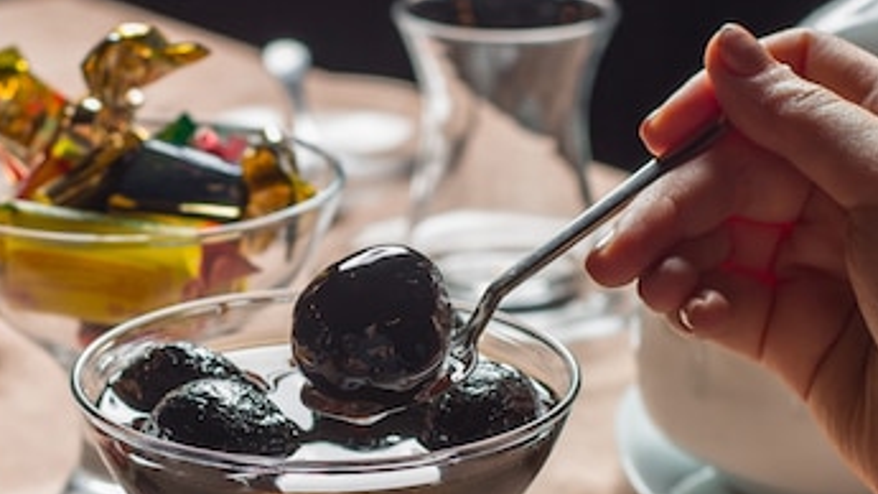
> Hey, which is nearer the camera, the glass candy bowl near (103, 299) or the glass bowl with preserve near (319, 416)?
the glass bowl with preserve
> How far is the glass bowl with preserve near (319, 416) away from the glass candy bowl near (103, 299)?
approx. 12.5 cm
